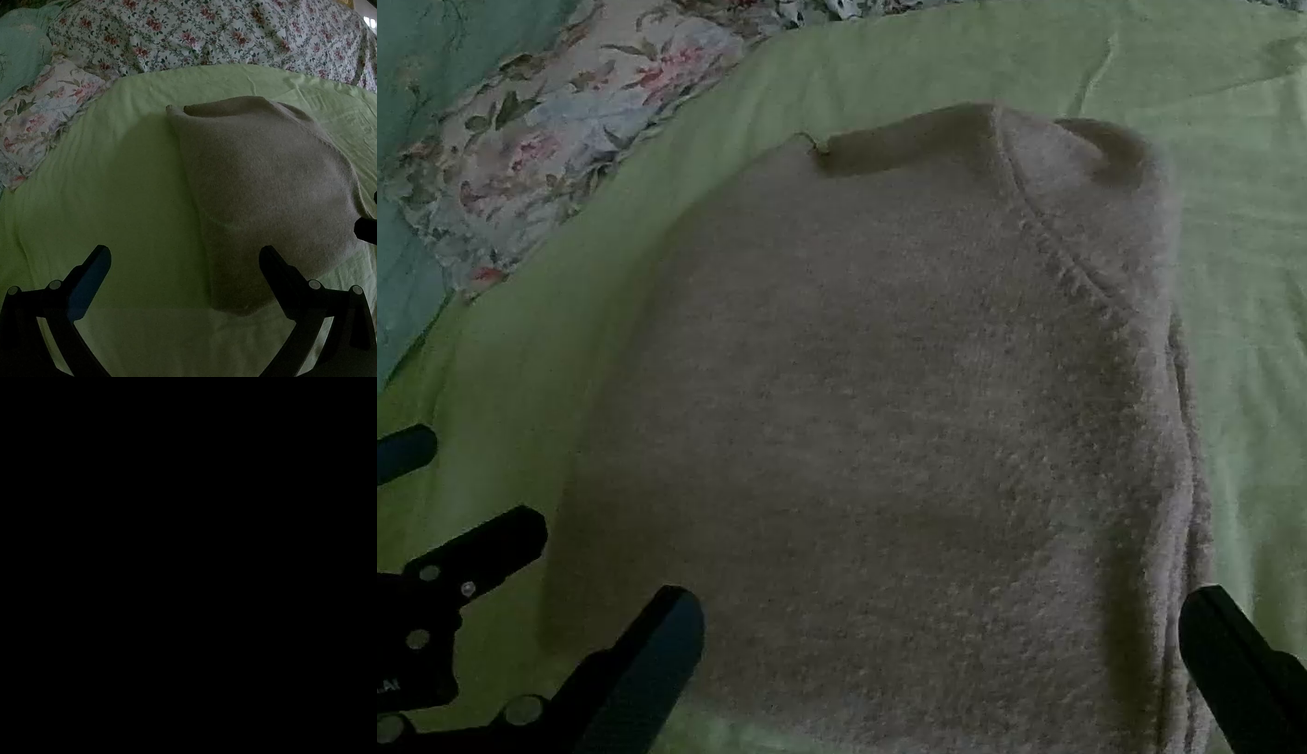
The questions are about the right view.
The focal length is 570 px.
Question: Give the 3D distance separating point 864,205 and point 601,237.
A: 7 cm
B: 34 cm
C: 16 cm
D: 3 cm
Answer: B

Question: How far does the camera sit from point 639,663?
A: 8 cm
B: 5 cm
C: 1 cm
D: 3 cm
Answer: A

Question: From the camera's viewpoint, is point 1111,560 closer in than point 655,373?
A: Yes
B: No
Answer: A

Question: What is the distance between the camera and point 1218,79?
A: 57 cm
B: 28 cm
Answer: B

